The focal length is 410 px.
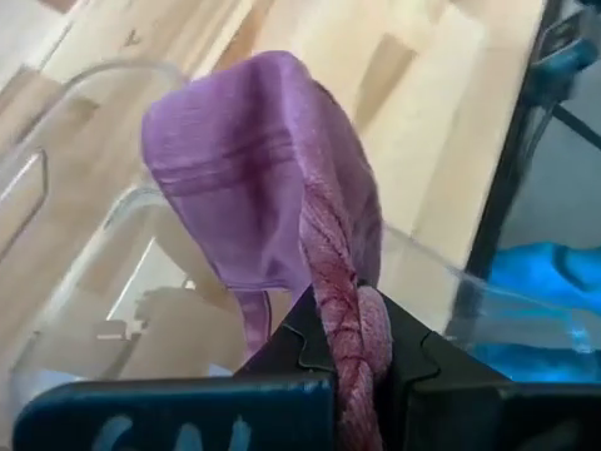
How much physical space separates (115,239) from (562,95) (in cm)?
36.1

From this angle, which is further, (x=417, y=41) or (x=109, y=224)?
(x=417, y=41)

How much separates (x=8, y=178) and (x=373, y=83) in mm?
248

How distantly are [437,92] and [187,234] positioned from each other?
0.754 feet

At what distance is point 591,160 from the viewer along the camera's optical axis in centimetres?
165.0

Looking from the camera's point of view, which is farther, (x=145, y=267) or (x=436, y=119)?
(x=436, y=119)

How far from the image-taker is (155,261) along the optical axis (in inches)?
9.54

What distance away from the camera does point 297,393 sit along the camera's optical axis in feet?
0.11

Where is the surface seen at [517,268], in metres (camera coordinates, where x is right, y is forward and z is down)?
(0.568, 1.035, 0.113)

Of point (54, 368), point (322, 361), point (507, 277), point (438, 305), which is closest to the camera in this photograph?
point (322, 361)

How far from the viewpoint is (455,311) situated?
30.1 centimetres

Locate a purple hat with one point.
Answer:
(256, 188)

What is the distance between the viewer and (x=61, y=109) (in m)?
0.24

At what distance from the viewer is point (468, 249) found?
0.31 metres

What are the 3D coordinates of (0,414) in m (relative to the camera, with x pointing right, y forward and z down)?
(-0.151, 0.207, 0.095)

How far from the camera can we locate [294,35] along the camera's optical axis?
298 mm

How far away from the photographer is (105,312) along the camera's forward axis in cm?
23.0

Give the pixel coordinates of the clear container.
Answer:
[99,149]
